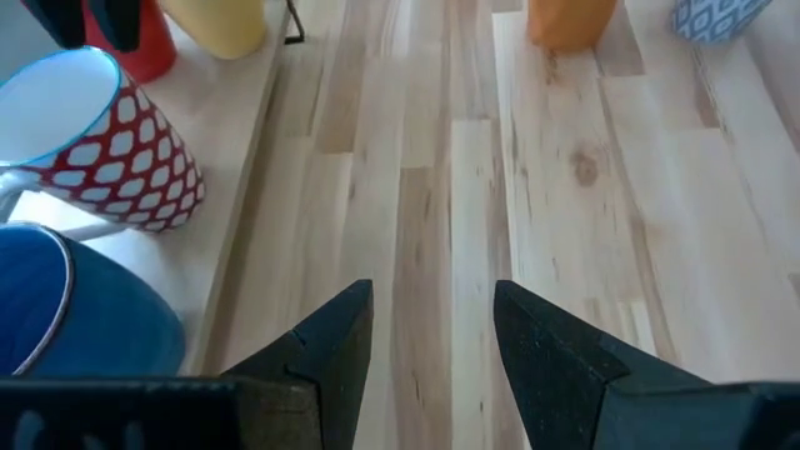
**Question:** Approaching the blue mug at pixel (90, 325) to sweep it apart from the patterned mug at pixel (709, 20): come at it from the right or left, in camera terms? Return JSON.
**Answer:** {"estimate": "right"}

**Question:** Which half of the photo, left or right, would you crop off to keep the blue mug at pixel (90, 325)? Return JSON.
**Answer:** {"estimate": "right"}

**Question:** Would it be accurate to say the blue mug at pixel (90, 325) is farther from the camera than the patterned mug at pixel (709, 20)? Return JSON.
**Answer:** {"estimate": "no"}

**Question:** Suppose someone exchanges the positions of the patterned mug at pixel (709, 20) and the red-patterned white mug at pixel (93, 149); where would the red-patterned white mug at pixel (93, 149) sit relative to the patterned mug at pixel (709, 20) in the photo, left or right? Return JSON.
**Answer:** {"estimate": "right"}

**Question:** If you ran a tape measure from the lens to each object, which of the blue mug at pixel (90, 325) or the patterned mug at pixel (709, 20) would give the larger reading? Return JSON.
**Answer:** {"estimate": "the patterned mug"}

